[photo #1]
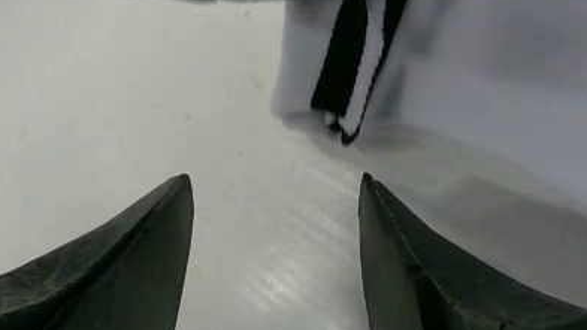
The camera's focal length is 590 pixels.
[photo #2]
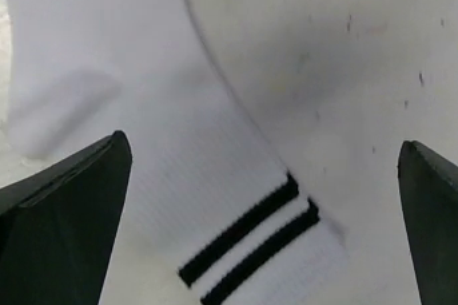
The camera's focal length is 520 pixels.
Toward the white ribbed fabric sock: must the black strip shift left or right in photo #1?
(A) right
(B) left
(A) right

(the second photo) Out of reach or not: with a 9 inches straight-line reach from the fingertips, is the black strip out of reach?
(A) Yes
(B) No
(B) No

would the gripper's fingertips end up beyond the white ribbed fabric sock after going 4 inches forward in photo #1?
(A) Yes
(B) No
(A) Yes

